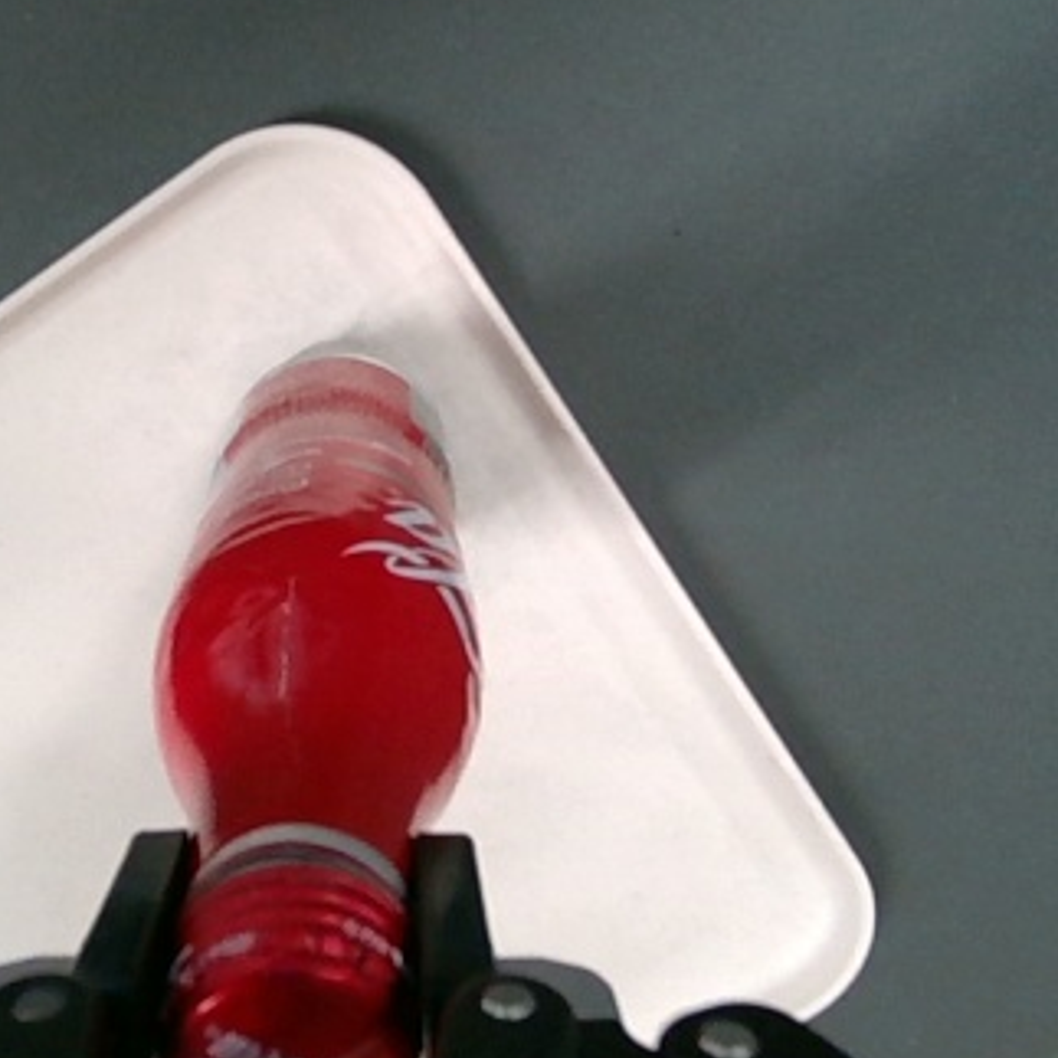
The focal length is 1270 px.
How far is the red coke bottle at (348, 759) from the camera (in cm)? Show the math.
Actual size ~ 4.0 cm
Edge pixels: (165, 759), (463, 759)
Size in pixels = 463 - 165 = 298 px
Depth = focal length * actual size / size in pixels = 1270 * 4.0 / 298 = 17.0 cm
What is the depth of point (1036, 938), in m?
0.327
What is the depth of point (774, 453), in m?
0.294
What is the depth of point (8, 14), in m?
0.271
